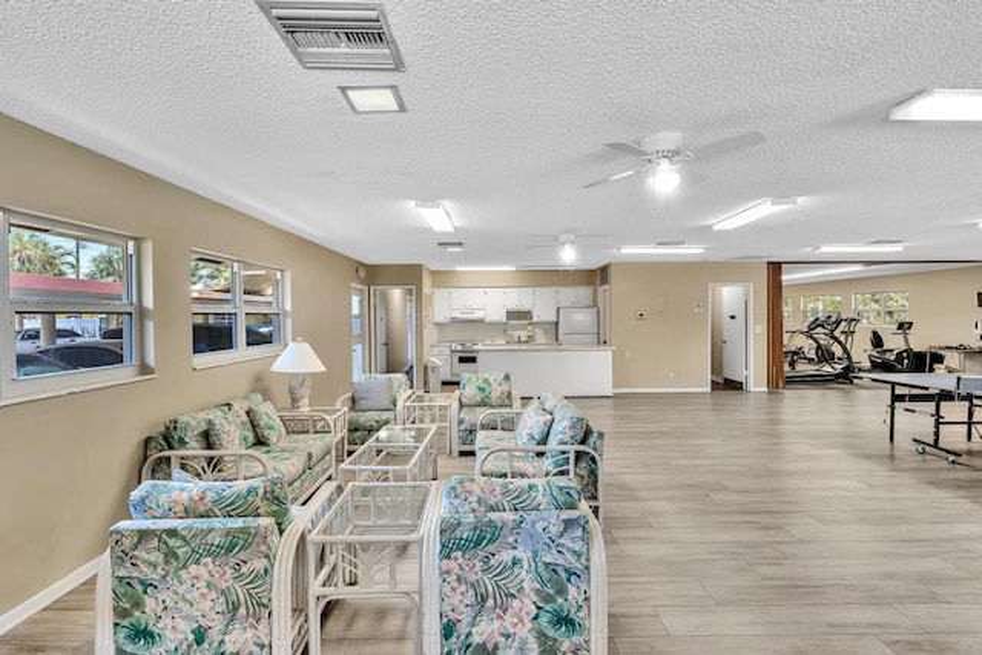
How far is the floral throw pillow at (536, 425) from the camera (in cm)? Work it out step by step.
Edge pixels: (539, 397), (524, 446)
Real size ~ 37.1 cm
Size in the image = sqrt((539 - 524)**2 + (446 - 397)**2) = 51 px
Focal length ~ 480 px
Depth = focal length * real size / size in the image = 480 * 37.1 / 51 = 349.2 cm
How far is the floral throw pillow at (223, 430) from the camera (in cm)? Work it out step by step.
Edge pixels: (220, 409), (220, 451)
Real size ~ 27.6 cm
Size in the image = 451 - 409 = 42 px
Depth = focal length * real size / size in the image = 480 * 27.6 / 42 = 315.4 cm
